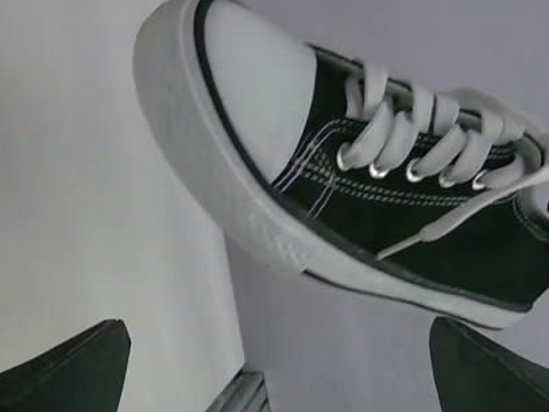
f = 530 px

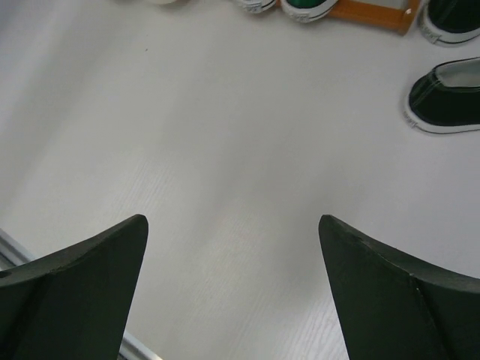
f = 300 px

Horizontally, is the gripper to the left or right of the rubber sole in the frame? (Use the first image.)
right
